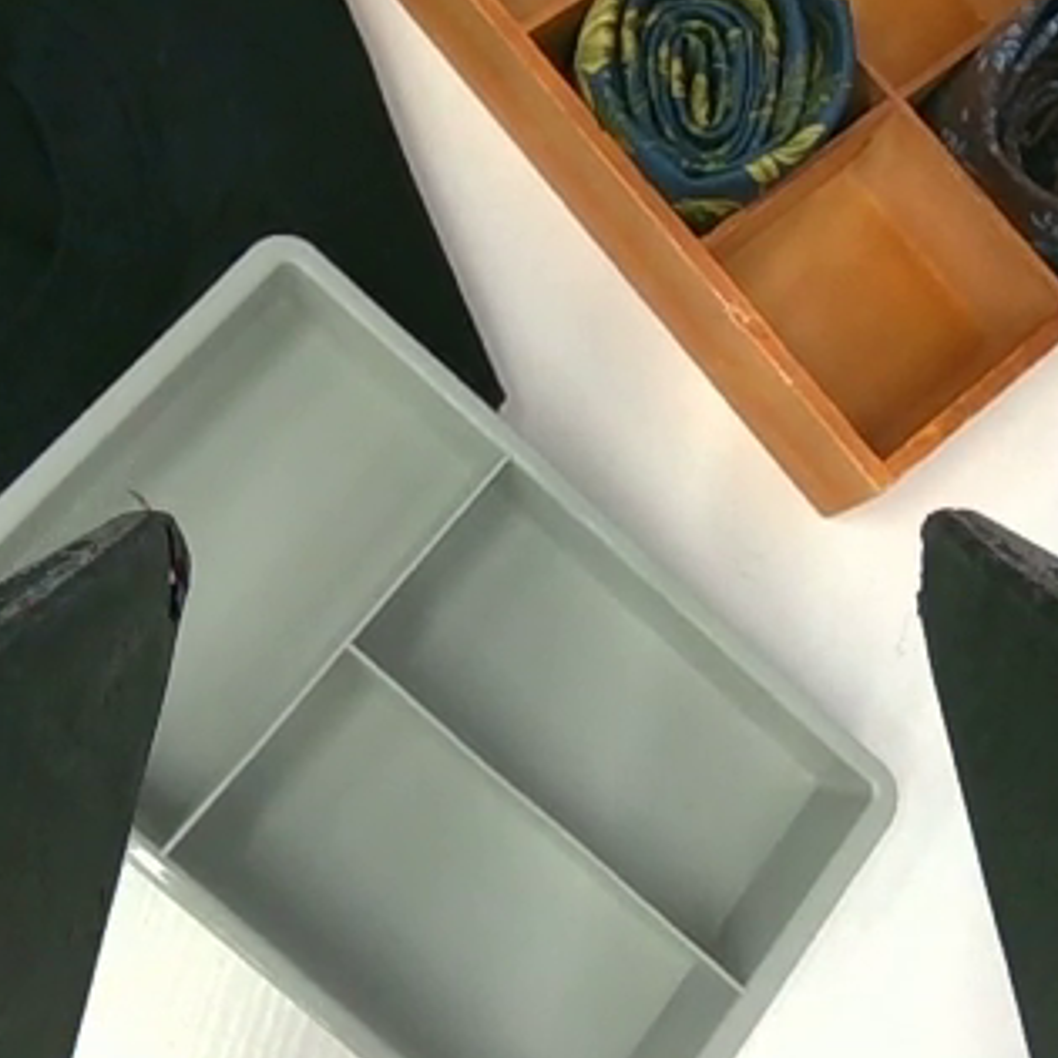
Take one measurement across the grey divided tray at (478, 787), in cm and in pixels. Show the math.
Real size: about 23.3 cm
Edges: (79, 423), (748, 1031)
Apparent size = sqrt((748 - 79)^2 + (1031 - 423)^2) = 904 px
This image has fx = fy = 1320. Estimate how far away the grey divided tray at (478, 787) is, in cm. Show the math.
Distance from the camera = focal length * real size / apparent size = 1320 * 23.3 / 904 = 34.0 cm
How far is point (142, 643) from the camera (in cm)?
13.7
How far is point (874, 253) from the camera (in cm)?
44.0
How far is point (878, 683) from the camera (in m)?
0.41
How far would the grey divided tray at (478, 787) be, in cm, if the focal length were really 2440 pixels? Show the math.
Distance from the camera = focal length * real size / apparent size = 2440 * 23.3 / 904 = 62.9 cm
